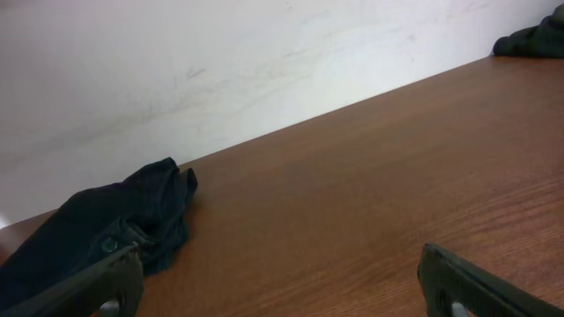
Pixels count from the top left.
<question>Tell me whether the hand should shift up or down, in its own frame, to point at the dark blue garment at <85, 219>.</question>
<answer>down</answer>
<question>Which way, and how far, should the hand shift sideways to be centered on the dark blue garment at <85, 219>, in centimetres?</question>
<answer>28.6 centimetres to the left</answer>
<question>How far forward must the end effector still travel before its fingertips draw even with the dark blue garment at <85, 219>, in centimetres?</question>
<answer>25.8 centimetres</answer>
